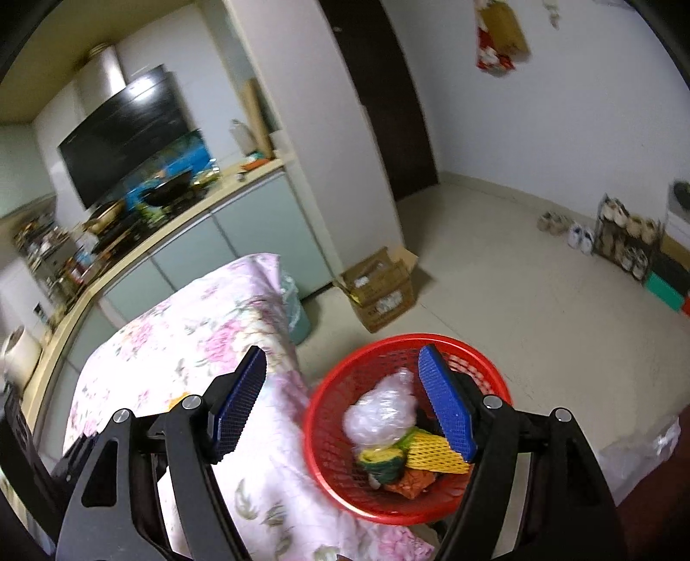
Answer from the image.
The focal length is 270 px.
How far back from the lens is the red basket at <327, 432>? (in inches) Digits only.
10.2
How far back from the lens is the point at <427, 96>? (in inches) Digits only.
65.5
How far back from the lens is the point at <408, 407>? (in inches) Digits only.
9.5
